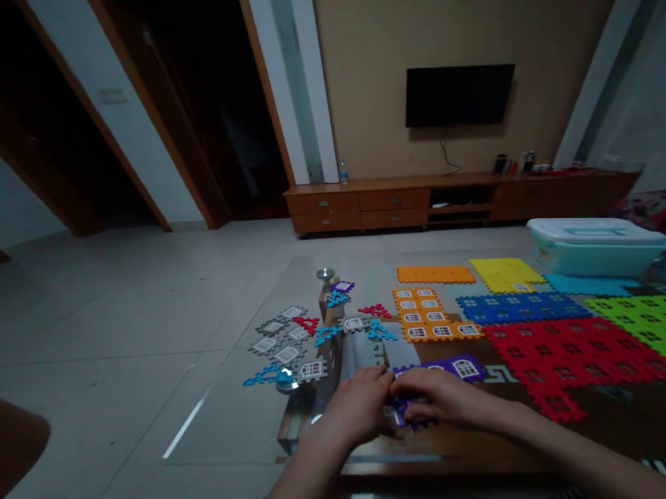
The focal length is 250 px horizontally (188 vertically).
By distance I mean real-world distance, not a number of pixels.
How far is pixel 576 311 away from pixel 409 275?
14.35 inches

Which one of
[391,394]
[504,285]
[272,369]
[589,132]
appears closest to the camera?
[391,394]

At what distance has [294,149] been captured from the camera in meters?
1.98

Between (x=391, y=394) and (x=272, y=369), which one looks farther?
(x=272, y=369)

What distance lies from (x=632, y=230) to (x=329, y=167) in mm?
1837

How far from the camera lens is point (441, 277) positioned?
63.2 cm

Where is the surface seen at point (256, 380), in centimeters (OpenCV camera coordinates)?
(-11.9, 27.8, 42.0)

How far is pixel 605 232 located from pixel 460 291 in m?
0.42

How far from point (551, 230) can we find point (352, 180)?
1.70 meters

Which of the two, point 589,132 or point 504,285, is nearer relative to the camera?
point 504,285

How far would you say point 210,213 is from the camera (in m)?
2.65

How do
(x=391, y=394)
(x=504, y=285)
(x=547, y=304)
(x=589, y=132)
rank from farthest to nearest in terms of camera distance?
1. (x=589, y=132)
2. (x=504, y=285)
3. (x=547, y=304)
4. (x=391, y=394)

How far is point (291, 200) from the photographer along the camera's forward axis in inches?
71.64

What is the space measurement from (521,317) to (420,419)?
0.33 metres

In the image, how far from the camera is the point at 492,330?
436mm

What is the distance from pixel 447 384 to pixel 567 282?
530 mm

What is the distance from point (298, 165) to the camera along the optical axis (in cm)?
204.7

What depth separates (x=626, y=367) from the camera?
0.33 m

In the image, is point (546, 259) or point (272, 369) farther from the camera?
point (546, 259)

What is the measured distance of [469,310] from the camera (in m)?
0.50

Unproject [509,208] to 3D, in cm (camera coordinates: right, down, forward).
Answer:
(136.7, -42.3, 180.2)

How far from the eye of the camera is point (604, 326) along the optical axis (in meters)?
0.41

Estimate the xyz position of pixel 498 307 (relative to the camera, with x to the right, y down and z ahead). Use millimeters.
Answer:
(353, 165, 494)
